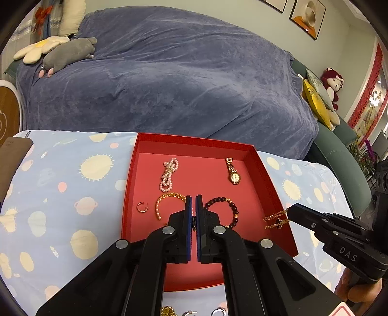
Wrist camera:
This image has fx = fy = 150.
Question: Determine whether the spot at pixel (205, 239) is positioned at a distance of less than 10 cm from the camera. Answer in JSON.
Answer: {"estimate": true}

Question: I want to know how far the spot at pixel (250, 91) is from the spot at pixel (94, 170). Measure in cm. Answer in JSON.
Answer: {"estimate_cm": 90.3}

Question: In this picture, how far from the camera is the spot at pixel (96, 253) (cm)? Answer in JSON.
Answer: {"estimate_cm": 14.3}

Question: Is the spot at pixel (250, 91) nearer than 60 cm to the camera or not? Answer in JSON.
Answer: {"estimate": false}

